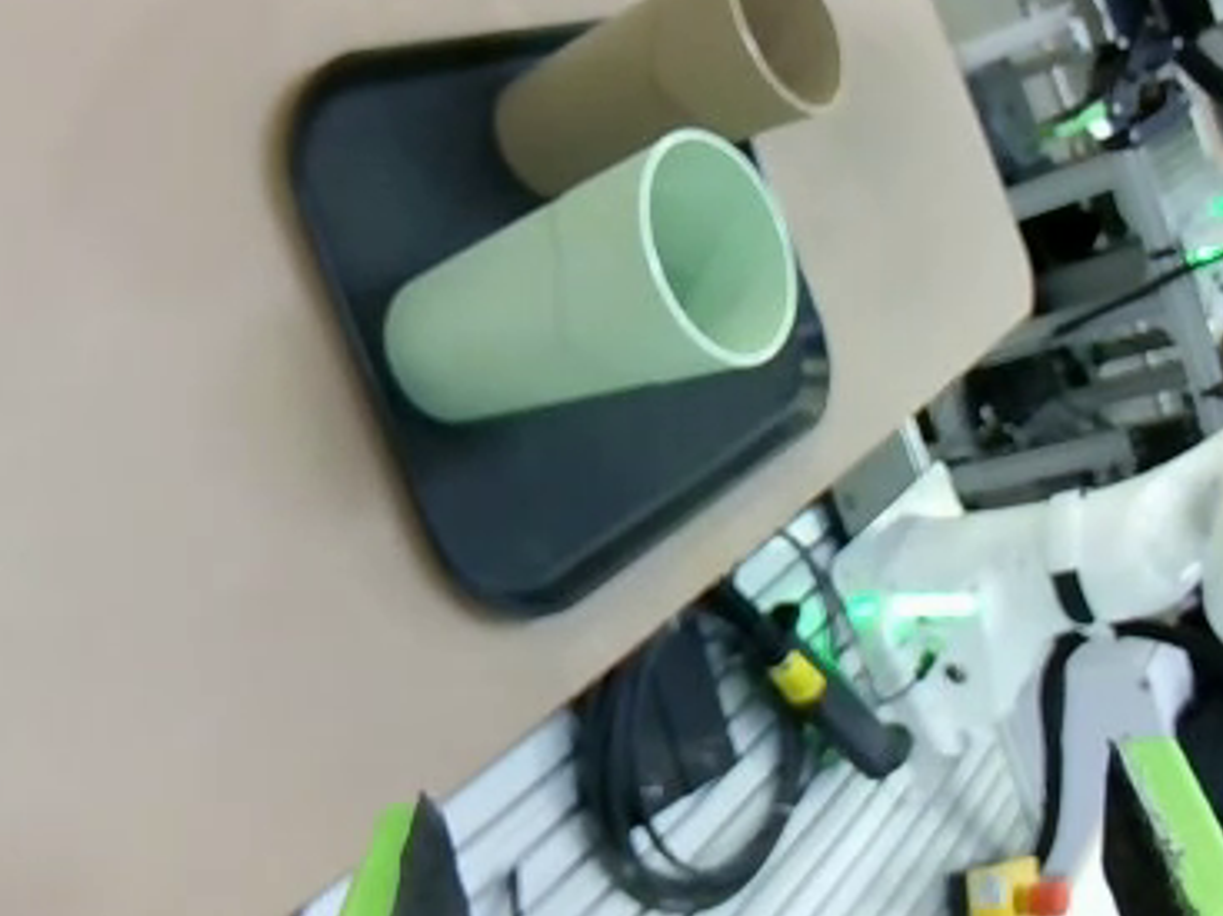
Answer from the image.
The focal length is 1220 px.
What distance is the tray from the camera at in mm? 548 millimetres
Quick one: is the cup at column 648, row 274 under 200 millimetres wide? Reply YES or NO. YES
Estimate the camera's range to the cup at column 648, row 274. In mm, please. 394 millimetres
